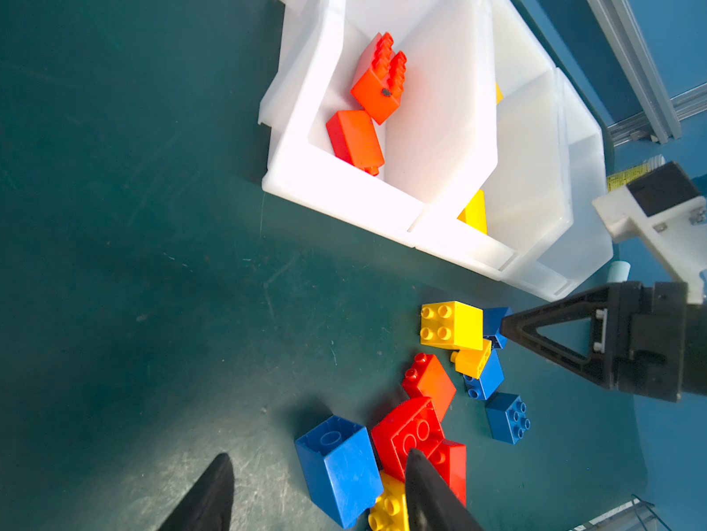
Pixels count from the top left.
> Seen from in front of a backlit sign showing this photo, does the blue lego located at 333,450 appear to the left or right of the blue brick located at 480,386?
left
> A rangefinder aimed at the blue lego located at 333,450 accidentally measured the blue brick located at 480,386 instead. Is the resulting reading for the blue lego located at 333,450 too high or too low?
too high
> If the robot turns its camera a little to the right, does the blue brick located at 480,386 move toward the middle of the view?
yes
> A rope from the camera is just long enough to reach the blue brick located at 480,386. Would it reach the blue lego located at 333,450 too?
yes
